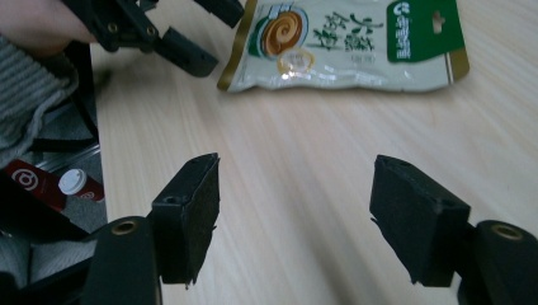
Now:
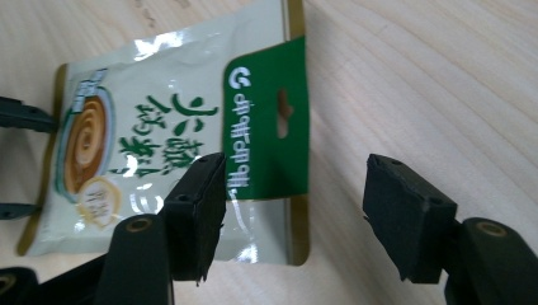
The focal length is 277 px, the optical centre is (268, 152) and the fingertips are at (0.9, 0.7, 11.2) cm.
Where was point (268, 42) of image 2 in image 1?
out of view
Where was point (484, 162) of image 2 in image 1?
out of view
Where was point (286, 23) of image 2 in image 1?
out of view
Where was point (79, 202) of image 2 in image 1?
[279, 60]
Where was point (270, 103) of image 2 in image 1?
[425, 20]
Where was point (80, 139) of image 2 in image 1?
[278, 29]
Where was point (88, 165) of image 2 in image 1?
[286, 42]
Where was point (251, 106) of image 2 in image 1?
[410, 22]
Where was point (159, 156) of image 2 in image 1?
[342, 42]
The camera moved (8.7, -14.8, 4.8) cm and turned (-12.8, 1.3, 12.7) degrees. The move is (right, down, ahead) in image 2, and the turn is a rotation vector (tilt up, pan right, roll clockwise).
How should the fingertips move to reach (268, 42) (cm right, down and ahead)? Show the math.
Match in image 1: out of view, so can't triangulate
Estimated depth ≈ 14.9 cm
Right of the camera = (x - centre x) * depth / focal length = (268 - 268) * 14.9 / 277 = 0.0 cm
Down from the camera = (y - centre y) * depth / focal length = (42 - 152) * 14.9 / 277 = -5.9 cm
Offset = (right, down, depth) - fingertips = (0.0, -5.9, 14.9) - (0.9, 0.7, 11.2) = (-0.9, -6.6, 3.7) cm
If I closed now, would that point be between the fingertips? no
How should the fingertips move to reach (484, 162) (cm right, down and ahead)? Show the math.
Match in image 1: out of view, so can't triangulate
Estimated depth ≈ 11.9 cm
Right of the camera = (x - centre x) * depth / focal length = (484 - 268) * 11.9 / 277 = 9.3 cm
Down from the camera = (y - centre y) * depth / focal length = (162 - 152) * 11.9 / 277 = 0.4 cm
Offset = (right, down, depth) - fingertips = (9.3, 0.4, 11.9) - (0.9, 0.7, 11.2) = (8.4, -0.3, 0.7) cm
If I closed now, would that point be between the fingertips? no
